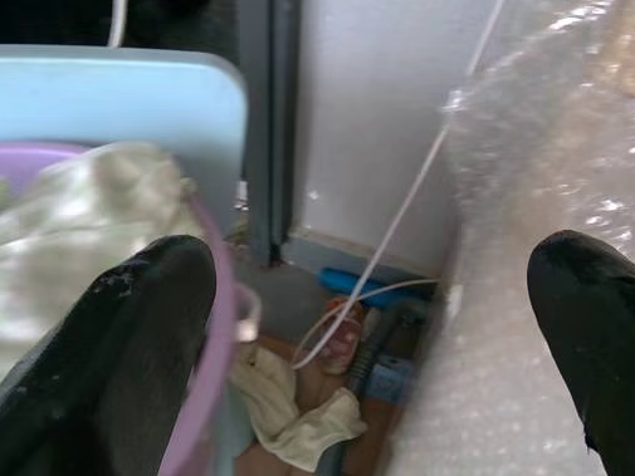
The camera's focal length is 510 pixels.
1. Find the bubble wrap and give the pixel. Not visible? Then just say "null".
592,185
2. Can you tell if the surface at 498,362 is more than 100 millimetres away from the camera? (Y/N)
Y
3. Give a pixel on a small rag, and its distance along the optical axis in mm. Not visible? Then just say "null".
304,438, 838 millimetres
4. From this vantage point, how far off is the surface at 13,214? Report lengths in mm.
265
